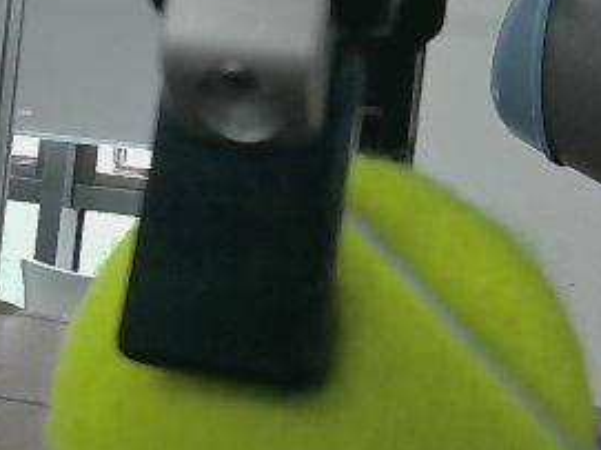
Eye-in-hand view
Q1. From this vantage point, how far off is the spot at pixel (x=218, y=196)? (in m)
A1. Somewhere near 0.124 metres.

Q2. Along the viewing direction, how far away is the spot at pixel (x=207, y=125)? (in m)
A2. Maybe 0.123 metres.

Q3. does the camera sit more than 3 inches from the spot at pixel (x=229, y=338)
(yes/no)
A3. yes

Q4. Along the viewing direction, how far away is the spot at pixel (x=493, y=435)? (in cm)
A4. Somewhere near 13.2 centimetres.

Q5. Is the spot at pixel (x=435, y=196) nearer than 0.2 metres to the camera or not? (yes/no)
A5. yes

